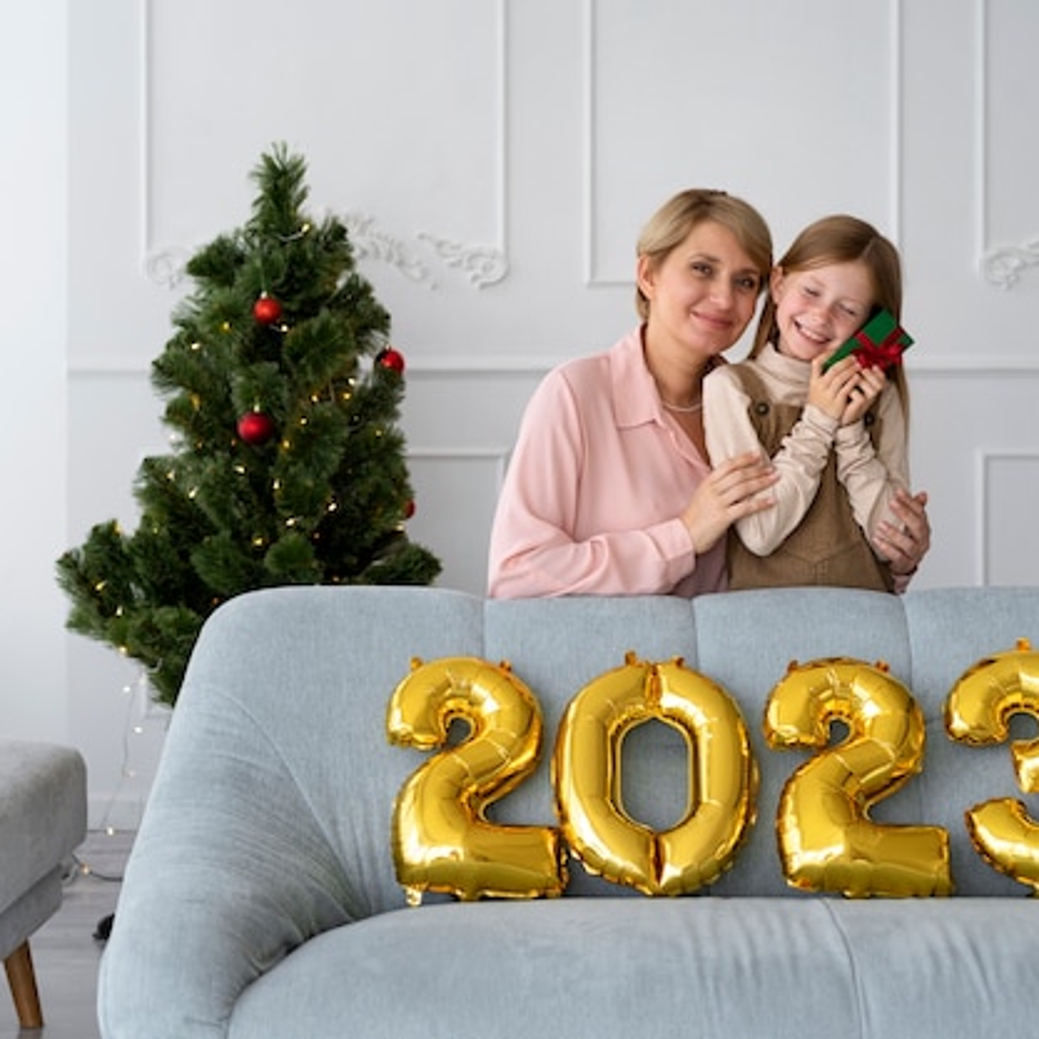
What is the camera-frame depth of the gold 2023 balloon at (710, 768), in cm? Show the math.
Edges: (654, 661), (654, 897)
Actual size parallel to the image plane: about 30.0 cm
Size in the image = 897 - 661 = 236 px
Focal length: about 1740 px
Distance = focal length * actual size / size in the image = 1740 * 30.0 / 236 = 221.2 cm
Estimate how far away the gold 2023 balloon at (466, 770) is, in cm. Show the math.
Edges: (474, 657), (474, 900)
Actual size parallel to the image plane: about 31.0 cm
Size in the image = 900 - 657 = 243 px
Distance = focal length * actual size / size in the image = 1740 * 31.0 / 243 = 222.0 cm
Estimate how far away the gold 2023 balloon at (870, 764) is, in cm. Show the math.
Edges: (855, 659), (855, 898)
Actual size parallel to the image plane: about 30.4 cm
Size in the image = 898 - 659 = 239 px
Distance = focal length * actual size / size in the image = 1740 * 30.4 / 239 = 221.3 cm
